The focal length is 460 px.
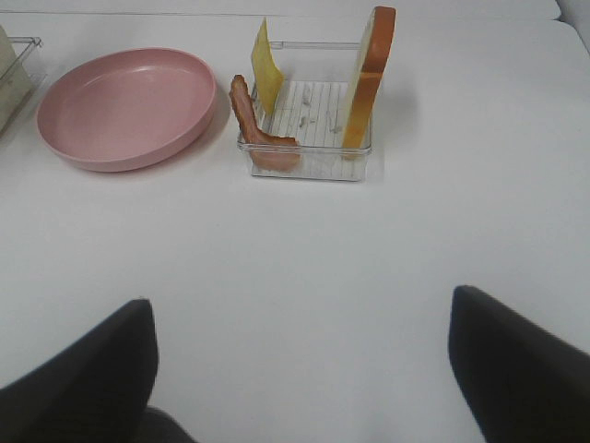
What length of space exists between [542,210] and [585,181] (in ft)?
0.21

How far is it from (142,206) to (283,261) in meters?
0.16

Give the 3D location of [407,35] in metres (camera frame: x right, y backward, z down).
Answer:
(0.157, -0.651, -0.237)

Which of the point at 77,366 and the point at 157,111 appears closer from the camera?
the point at 77,366

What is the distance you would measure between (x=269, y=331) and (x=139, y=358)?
27.7cm

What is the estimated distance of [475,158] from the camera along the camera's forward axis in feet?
1.61

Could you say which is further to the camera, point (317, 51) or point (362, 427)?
point (317, 51)

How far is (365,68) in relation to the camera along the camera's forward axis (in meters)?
0.42

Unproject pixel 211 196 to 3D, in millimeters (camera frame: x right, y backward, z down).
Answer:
(-86, -475, -9)

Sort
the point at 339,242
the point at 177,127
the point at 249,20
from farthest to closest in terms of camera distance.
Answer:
the point at 249,20
the point at 177,127
the point at 339,242

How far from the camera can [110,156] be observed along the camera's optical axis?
1.672ft

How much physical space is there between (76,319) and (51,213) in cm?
13.3

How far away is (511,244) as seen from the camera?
16.48 inches

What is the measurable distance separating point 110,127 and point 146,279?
0.22 metres

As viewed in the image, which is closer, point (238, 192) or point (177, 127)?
point (238, 192)

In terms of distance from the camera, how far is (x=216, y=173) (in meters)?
0.50

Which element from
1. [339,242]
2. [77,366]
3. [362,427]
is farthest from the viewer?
[339,242]

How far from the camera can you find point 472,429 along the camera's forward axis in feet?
1.06

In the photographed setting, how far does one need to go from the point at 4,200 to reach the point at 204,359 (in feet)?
0.95

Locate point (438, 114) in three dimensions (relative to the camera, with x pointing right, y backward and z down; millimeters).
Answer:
(166, -538, -104)

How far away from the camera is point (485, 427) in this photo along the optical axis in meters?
0.10

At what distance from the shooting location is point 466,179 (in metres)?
0.47

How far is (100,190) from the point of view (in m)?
0.49
